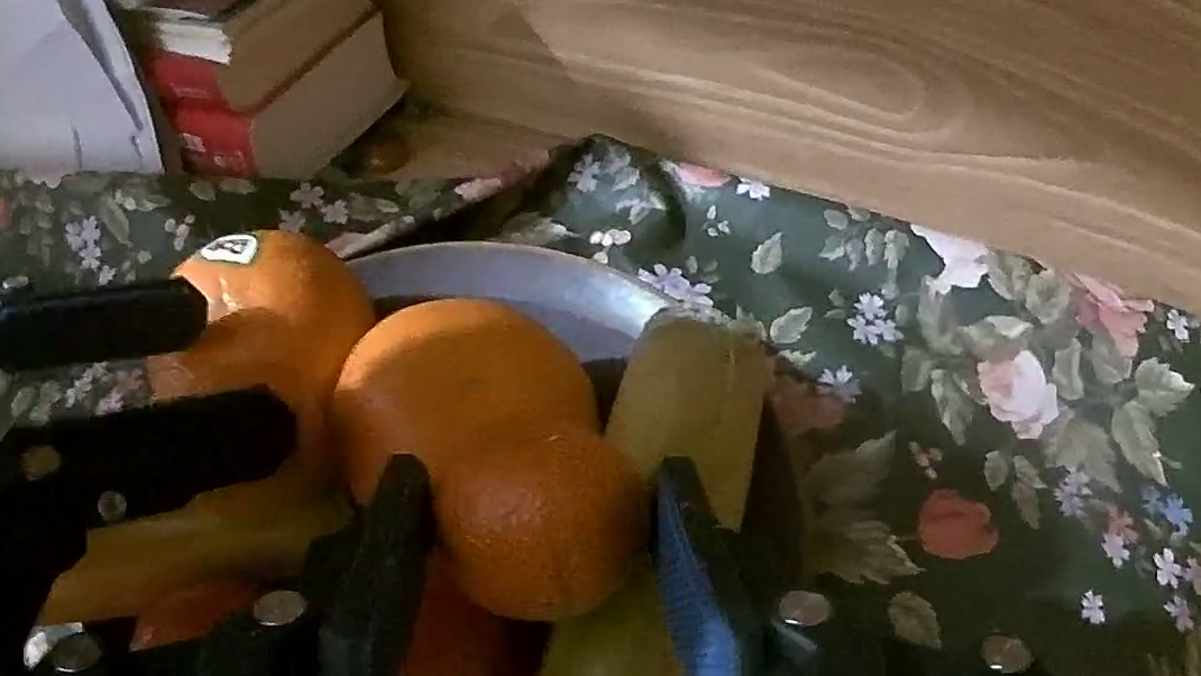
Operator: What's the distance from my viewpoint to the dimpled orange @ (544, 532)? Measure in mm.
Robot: 104 mm
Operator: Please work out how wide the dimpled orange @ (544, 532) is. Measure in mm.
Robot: 34 mm
